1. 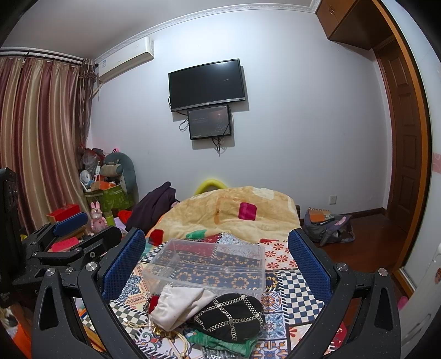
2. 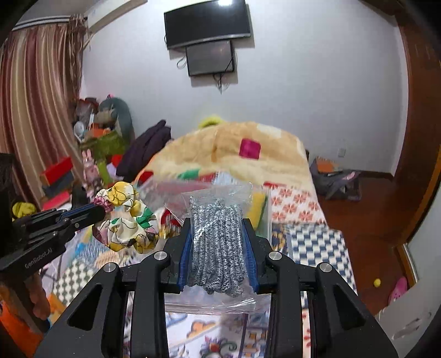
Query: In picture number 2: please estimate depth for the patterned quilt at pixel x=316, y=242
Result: approx. 10.7 inches
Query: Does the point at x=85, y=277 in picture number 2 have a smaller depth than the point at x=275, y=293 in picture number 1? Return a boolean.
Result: true
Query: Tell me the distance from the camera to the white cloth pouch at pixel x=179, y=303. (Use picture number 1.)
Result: approx. 9.4 inches
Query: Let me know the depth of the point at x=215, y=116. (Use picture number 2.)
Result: approx. 57.4 inches
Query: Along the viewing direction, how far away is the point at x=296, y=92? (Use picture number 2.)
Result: approx. 46.1 inches
